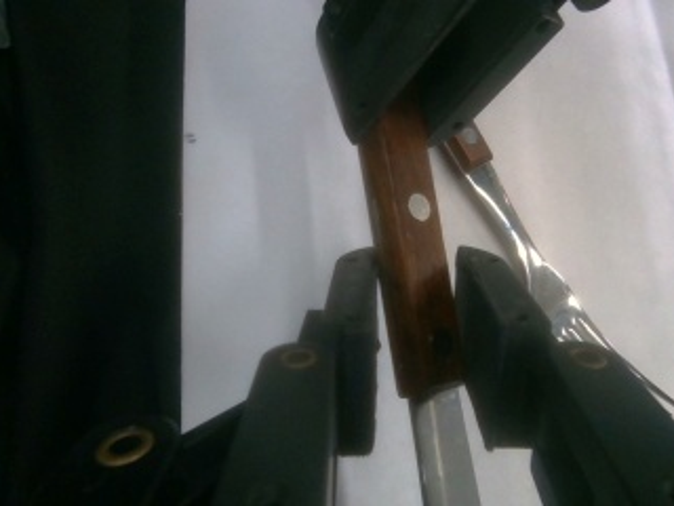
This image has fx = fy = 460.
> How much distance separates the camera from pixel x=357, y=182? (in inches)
5.8 inches
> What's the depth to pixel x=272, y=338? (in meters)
0.128 meters
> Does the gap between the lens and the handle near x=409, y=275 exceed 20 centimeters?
no
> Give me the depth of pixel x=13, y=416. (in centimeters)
15.7 centimeters
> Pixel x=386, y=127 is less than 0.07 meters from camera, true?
no
